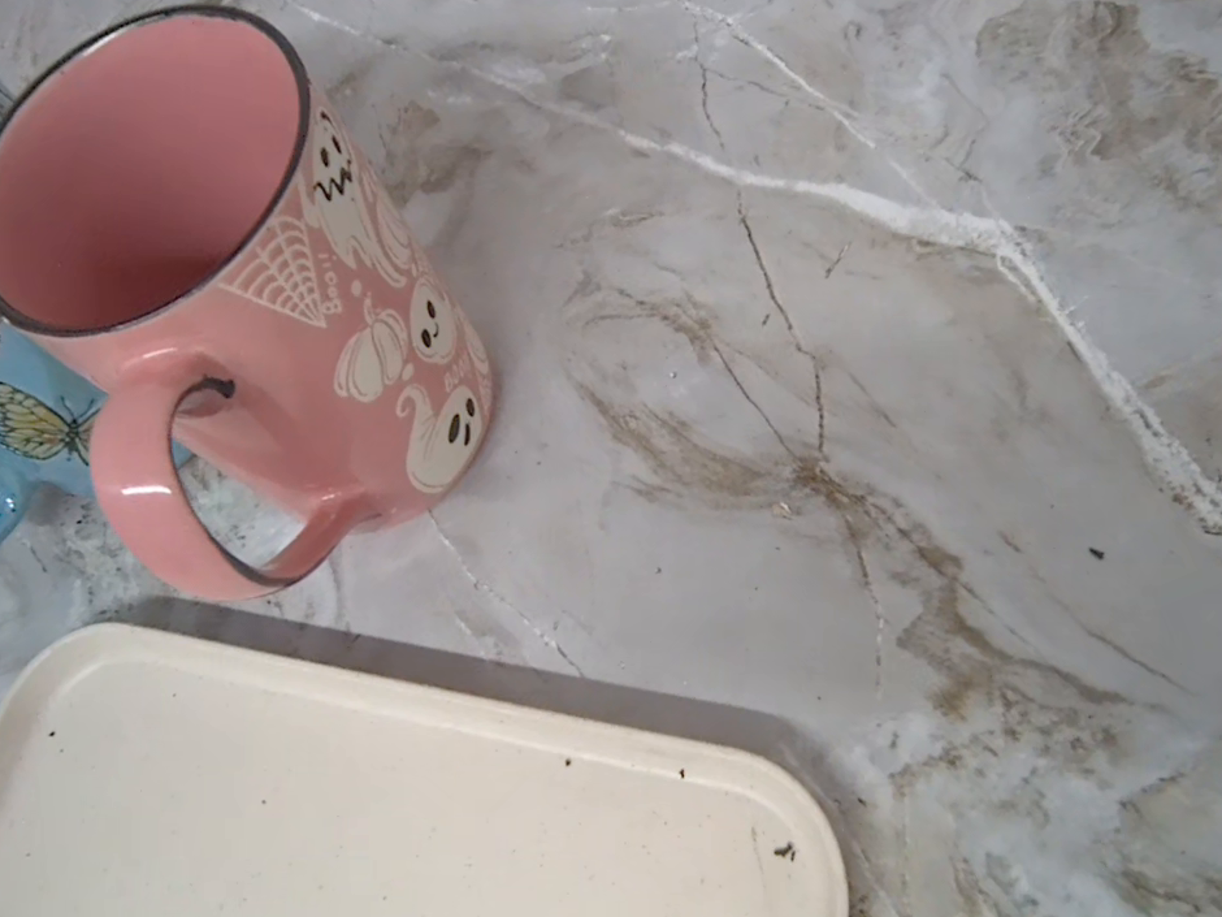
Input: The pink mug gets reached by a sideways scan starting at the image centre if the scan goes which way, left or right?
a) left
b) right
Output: a
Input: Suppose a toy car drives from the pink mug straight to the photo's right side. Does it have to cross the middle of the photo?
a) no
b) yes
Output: b
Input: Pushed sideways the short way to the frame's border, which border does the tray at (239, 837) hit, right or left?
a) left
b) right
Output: a
